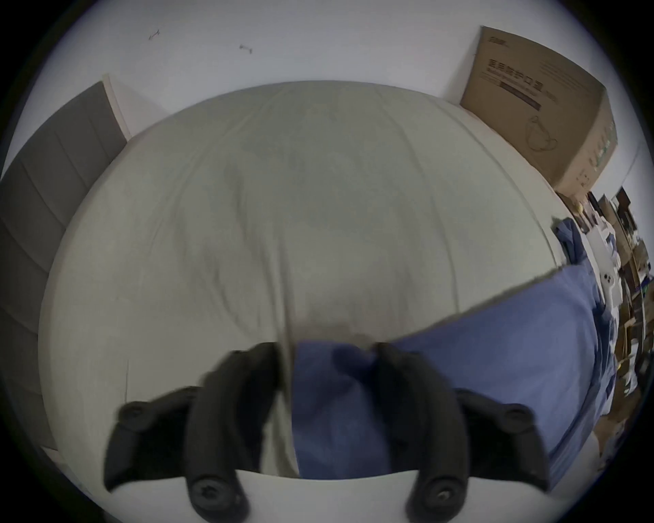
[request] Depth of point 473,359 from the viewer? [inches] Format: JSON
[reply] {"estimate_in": 4.1}
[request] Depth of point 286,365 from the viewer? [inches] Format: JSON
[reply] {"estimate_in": 4.5}
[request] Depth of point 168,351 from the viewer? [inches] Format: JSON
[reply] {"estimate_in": 4.0}
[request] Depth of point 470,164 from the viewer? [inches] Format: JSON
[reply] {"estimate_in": 9.0}
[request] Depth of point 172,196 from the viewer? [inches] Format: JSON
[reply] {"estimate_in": 7.1}
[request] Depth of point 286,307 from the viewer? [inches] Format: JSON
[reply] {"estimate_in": 4.8}
